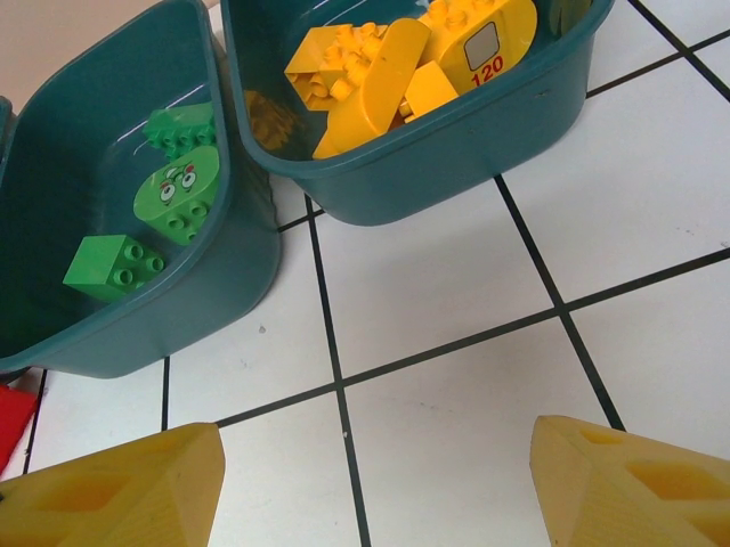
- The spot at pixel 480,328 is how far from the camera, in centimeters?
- 18.9 centimeters.
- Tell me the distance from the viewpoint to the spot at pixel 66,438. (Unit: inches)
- 9.9 inches.
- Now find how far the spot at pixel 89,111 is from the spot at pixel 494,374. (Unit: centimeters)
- 35.0 centimeters.
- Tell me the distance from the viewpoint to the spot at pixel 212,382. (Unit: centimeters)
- 23.0 centimeters.
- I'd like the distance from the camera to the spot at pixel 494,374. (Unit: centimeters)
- 17.9 centimeters.
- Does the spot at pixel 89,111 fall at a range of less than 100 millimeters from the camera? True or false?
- False.
